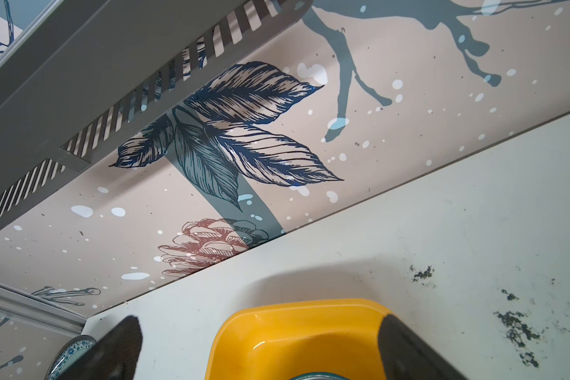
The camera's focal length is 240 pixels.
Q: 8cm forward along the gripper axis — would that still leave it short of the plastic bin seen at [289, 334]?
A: Yes
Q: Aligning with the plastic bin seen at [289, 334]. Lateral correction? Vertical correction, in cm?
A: Right 4.0cm; down 23.6cm
